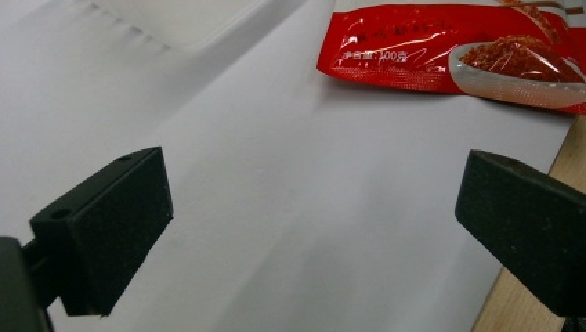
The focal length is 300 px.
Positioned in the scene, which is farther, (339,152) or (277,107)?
(277,107)

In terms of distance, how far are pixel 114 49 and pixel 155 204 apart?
23.0 cm

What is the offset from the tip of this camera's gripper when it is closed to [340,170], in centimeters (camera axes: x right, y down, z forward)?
(1.6, 0.1, 5.4)

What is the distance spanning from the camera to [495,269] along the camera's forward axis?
13.1cm

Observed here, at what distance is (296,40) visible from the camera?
22.7cm

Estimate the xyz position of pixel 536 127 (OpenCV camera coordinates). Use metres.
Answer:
(0.135, -0.021, 0.164)

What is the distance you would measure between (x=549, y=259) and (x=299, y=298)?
0.314 ft

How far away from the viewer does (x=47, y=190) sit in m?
0.184

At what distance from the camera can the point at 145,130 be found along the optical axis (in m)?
0.198

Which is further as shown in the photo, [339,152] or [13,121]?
[13,121]

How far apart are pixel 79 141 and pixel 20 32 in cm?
17.9

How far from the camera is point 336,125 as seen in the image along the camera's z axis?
0.595ft

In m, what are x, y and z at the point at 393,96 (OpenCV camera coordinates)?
(0.063, -0.044, 0.188)

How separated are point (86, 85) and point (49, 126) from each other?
0.042 m

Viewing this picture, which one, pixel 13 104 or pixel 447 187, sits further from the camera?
pixel 13 104

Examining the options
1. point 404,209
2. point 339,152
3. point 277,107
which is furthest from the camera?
point 277,107

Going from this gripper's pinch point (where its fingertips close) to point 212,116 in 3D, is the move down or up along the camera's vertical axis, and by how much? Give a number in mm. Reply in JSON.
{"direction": "up", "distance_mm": 34}

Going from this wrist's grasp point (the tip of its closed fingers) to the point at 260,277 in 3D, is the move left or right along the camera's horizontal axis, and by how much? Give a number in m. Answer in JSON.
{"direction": "left", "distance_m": 0.025}

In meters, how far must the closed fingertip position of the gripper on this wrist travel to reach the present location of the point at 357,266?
0.056

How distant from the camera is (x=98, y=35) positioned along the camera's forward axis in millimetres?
265

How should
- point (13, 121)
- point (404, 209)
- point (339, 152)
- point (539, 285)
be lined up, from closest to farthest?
point (539, 285) < point (404, 209) < point (339, 152) < point (13, 121)

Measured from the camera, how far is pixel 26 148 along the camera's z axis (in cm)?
20.4

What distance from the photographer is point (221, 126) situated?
0.192 meters

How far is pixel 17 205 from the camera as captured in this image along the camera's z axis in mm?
181

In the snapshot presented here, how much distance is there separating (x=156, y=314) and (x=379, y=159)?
0.445ft

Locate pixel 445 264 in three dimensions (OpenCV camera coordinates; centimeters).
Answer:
(6.9, 4.4, 13.4)

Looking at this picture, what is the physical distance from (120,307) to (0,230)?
98 millimetres
